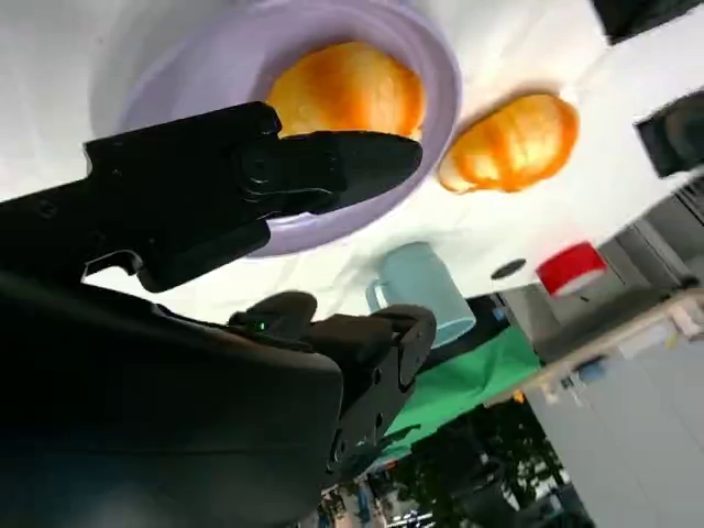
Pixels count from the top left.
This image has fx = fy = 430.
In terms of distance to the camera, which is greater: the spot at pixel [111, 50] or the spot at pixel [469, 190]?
spot at pixel [469, 190]
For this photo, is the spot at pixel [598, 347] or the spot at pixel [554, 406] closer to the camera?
spot at pixel [598, 347]
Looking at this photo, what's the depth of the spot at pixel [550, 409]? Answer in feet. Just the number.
8
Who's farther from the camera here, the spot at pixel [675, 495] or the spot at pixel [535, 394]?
spot at pixel [535, 394]
